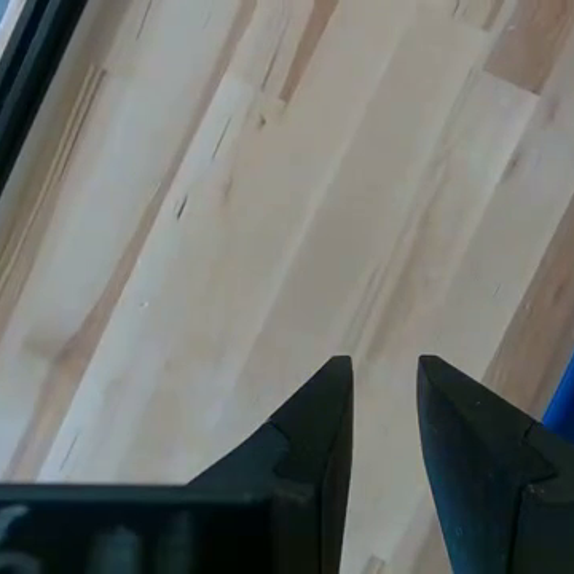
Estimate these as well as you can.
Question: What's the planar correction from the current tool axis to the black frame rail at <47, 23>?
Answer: left 7.5 in / up 4.1 in

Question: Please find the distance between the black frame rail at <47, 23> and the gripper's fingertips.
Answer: 13.1 in

